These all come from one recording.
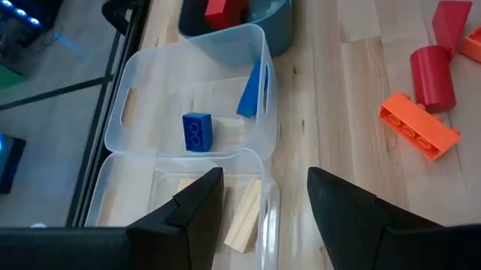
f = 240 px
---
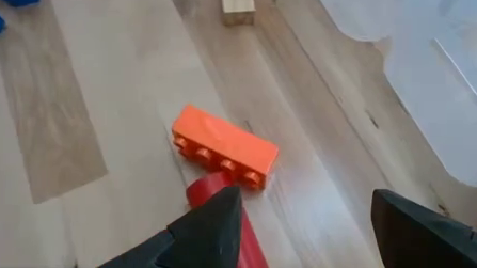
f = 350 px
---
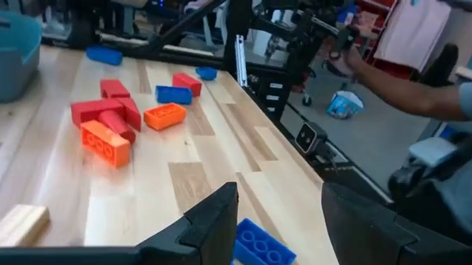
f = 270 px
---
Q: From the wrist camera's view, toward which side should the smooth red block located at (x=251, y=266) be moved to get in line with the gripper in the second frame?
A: right
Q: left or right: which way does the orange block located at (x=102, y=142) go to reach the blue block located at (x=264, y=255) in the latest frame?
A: right
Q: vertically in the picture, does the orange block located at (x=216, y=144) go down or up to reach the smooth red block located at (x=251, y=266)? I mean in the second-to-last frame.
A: down
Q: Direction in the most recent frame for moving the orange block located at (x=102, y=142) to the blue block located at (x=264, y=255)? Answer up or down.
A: down
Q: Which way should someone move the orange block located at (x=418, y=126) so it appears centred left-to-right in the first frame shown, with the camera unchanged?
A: left
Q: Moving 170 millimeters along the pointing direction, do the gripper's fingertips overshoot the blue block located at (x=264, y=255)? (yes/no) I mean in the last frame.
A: yes
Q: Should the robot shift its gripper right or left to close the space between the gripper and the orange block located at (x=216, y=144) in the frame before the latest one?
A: left
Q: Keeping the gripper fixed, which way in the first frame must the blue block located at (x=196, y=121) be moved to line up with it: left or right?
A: right
